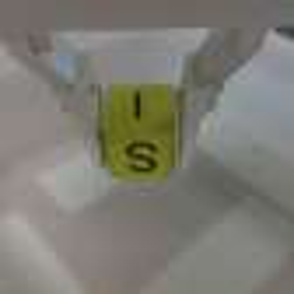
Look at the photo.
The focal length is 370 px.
Q: gripper aperture needed for the yellow cube at pixel 138,127? Answer in a sentence.
A: For the yellow cube at pixel 138,127, the width is 1.2 in.
Q: How long would the yellow cube at pixel 138,127 be if I held it up to a ruler? Answer in a sentence.
A: The span of the yellow cube at pixel 138,127 along its longest direction is 1.8 in.
Q: So how far away from us is the yellow cube at pixel 138,127 in this picture? Answer in a sentence.
A: The estimated depth of the yellow cube at pixel 138,127 from the camera is 6.4 in.
